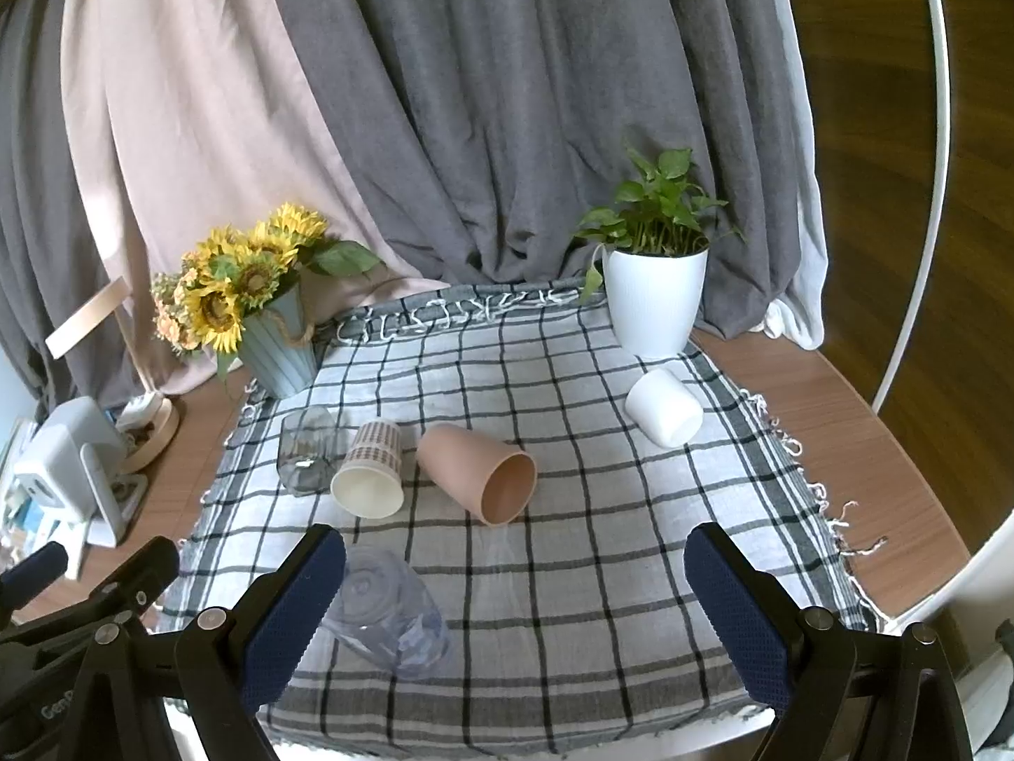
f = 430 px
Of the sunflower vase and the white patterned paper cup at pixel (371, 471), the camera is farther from the sunflower vase.
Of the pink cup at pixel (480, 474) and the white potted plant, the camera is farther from the white potted plant.
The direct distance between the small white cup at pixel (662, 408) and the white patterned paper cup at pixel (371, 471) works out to 29 centimeters.
